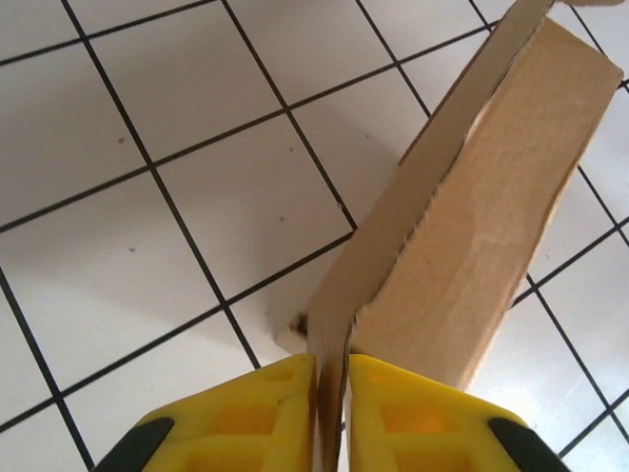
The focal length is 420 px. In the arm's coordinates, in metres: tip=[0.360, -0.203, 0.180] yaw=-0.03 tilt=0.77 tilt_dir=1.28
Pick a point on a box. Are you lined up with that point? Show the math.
Box: pixel (415, 295)
Where the gripper would land if it went straight down: (258, 352)
Offset right in the image ≈ 0.029 m
Offset up in the image ≈ 0.020 m
Image right, in the arm's axes = (cos(yaw), sin(yaw)) = (cos(-0.03), sin(-0.03)) = (1.000, -0.030)
Image up, in the arm's axes = (-sin(yaw), cos(yaw)) = (0.030, 1.000)
Move = offset right · image right + offset up · image up = 0.029 · (1.000, -0.030) + 0.020 · (0.030, 1.000) = (0.030, 0.019) m
Goal = tip + move = (0.360, -0.203) + (0.030, 0.019) = (0.390, -0.184) m
Distance to move = √(0.030² + 0.019²) = 0.036 m
Lined up (within 0.02 m)? 0.036 ≥ 0.02, so no
